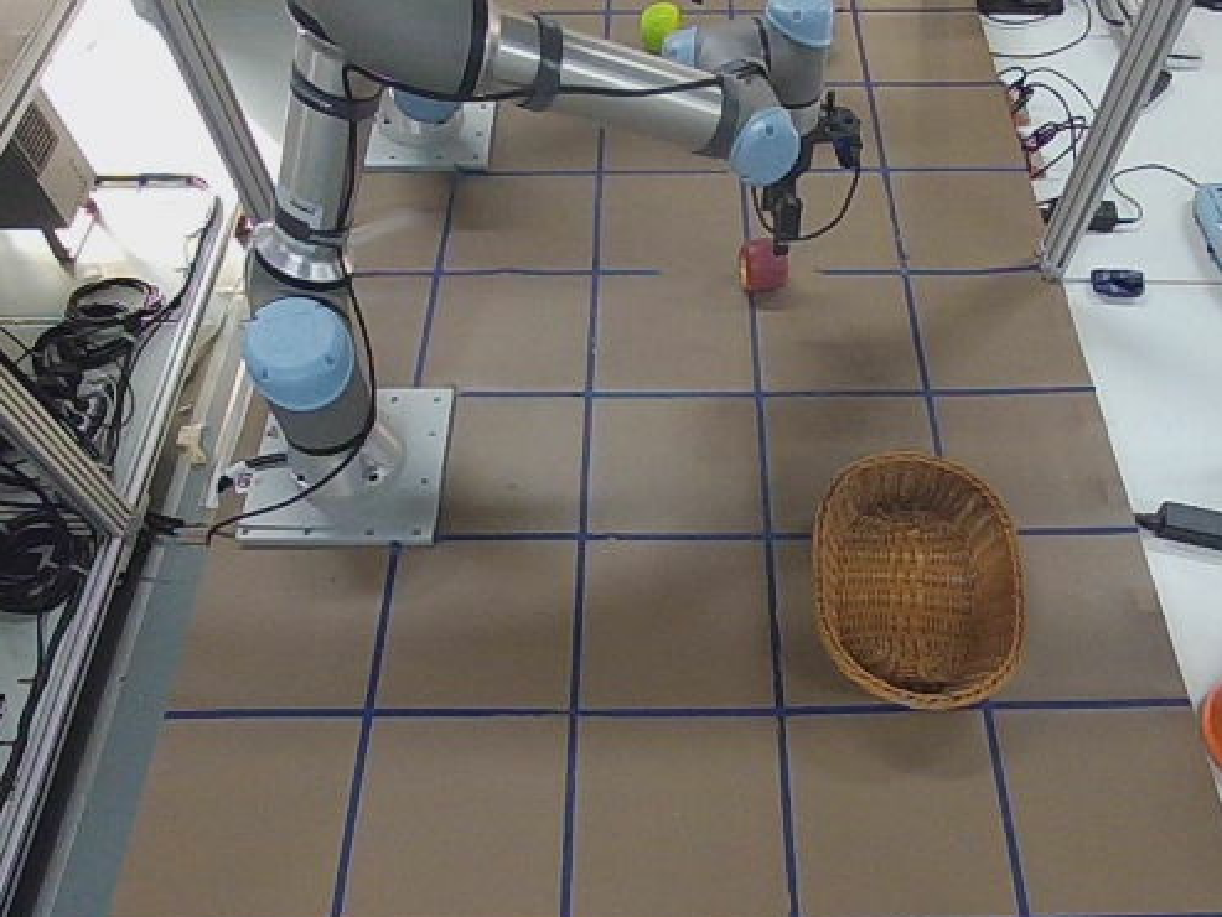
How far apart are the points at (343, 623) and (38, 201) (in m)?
1.846
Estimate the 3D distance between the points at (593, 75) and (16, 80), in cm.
142.6
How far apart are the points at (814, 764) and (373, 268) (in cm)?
101.6
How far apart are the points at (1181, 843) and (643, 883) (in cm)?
57.7
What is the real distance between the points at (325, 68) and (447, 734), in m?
0.702
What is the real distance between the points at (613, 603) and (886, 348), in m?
0.573
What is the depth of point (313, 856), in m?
0.983
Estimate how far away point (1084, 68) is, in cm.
181.3
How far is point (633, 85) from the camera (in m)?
0.876
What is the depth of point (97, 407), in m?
2.097
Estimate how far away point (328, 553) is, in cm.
116.9
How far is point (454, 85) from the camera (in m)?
0.808
